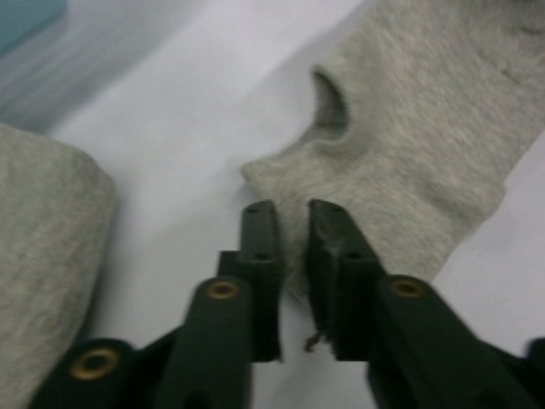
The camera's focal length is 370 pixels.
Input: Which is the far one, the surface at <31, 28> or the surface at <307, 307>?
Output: Probably the surface at <31, 28>.
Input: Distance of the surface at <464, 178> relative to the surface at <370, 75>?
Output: They're about 1.8 inches apart.
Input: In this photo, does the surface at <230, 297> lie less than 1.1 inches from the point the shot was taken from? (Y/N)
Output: N.
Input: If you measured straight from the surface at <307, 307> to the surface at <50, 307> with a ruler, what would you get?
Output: Close to 2.6 inches.
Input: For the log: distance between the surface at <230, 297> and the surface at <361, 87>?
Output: They're about 3.2 inches apart.
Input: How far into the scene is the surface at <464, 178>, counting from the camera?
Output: Somewhere near 4.8 inches.
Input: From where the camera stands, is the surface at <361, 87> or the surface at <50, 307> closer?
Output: The surface at <50, 307> is nearer.
